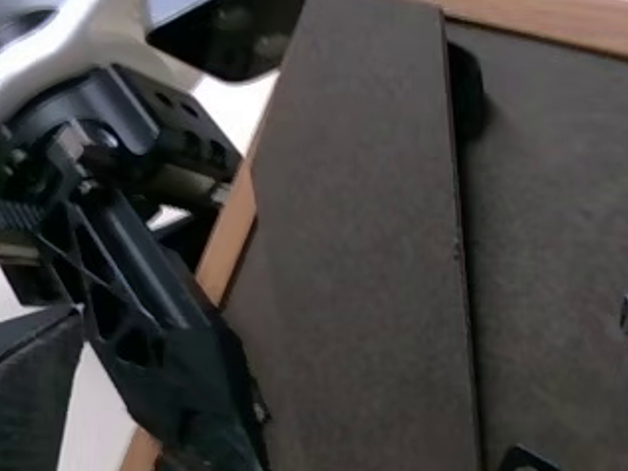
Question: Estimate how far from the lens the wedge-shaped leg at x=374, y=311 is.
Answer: 5.1 inches.

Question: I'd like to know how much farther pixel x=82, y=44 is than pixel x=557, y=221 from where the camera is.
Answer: 2.1 inches.

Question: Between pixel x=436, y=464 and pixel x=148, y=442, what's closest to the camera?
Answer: Pixel x=436, y=464.

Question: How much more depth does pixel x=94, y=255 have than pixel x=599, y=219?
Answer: 1.6 inches.

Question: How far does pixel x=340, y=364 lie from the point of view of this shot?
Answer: 5.2 inches.

